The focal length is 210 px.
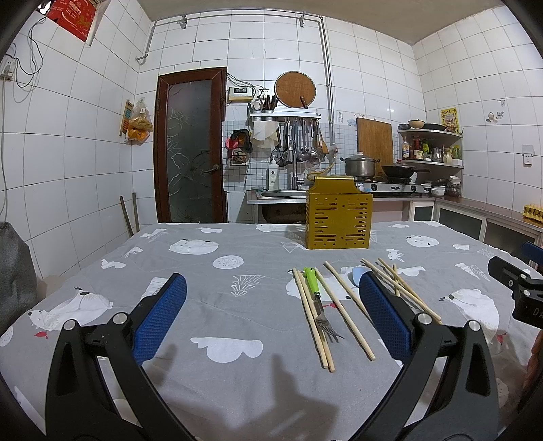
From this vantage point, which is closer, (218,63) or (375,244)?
(375,244)

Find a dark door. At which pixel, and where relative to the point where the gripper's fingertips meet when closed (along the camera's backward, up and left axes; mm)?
(190,146), offset (-1486, 626, 685)

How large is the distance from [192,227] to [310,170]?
4.208 ft

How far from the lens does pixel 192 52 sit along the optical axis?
4.571ft

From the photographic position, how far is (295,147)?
1.642 m

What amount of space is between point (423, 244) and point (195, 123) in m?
1.766

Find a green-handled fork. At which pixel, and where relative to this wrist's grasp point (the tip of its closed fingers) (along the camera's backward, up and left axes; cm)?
[317, 299], offset (-14.2, -8.2, -6.5)

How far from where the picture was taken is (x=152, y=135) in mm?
1530

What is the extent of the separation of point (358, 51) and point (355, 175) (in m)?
1.483

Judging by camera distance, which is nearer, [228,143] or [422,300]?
[422,300]

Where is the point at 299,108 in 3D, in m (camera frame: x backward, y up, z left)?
(-1.625, 0.930, -0.240)

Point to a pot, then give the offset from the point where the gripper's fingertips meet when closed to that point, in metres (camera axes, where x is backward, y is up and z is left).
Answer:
(360, 166), offset (-1.290, 0.400, -0.653)

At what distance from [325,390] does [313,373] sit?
0.023m

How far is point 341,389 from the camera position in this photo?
0.130 meters

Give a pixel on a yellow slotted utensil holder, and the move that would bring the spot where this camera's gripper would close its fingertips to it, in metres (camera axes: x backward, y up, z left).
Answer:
(338,221), offset (-0.325, 0.023, -0.151)

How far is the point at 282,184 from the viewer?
173.8 cm

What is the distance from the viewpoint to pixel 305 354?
17.9cm

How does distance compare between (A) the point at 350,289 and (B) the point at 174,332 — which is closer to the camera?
(B) the point at 174,332

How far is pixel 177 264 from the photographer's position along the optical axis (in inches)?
14.92

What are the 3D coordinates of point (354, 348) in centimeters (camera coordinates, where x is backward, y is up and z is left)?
(-17.8, -14.1, -8.8)

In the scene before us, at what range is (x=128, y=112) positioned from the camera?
4.407ft
